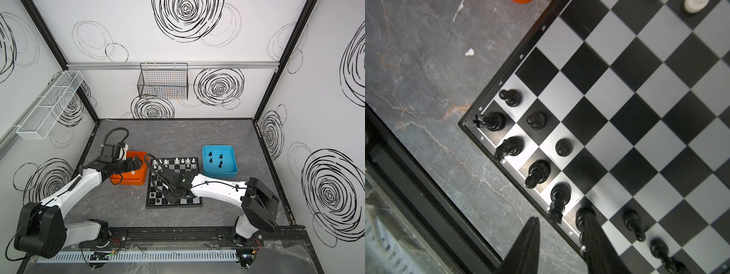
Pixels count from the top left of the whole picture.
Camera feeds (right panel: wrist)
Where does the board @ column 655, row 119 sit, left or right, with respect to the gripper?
right
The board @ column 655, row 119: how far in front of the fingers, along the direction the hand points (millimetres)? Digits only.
65
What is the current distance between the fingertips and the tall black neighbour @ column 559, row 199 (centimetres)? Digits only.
3.5
